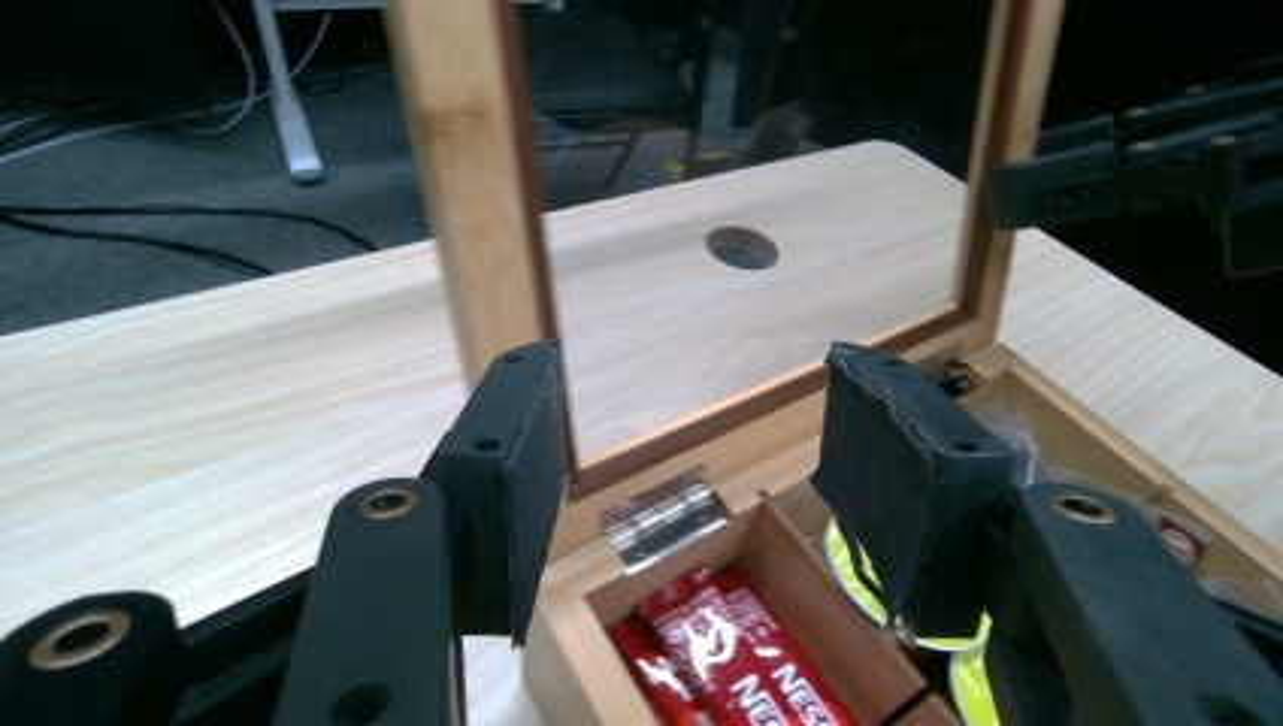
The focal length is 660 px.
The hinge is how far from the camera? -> The z-distance from the camera to the hinge is 0.202 meters.
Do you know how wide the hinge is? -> From the image, the width of the hinge is estimated at 0.019 meters.
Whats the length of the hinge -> Lengthwise, the hinge comes in at around 0.038 meters.
